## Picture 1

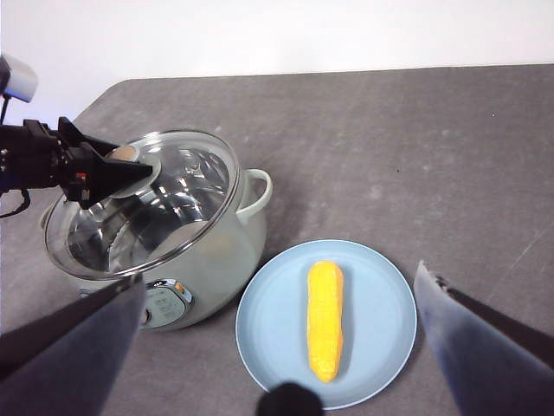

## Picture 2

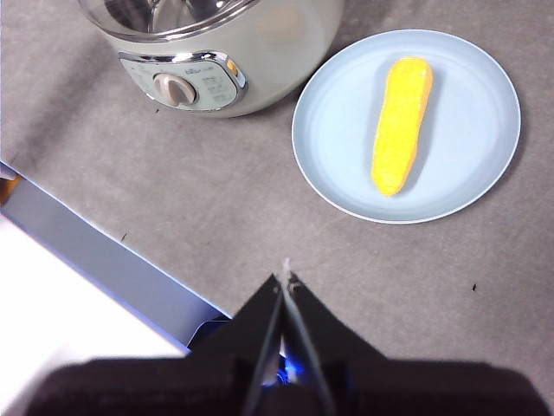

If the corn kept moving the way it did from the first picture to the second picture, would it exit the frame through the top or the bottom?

the top

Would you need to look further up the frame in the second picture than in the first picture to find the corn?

yes

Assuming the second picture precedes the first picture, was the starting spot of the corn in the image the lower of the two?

no

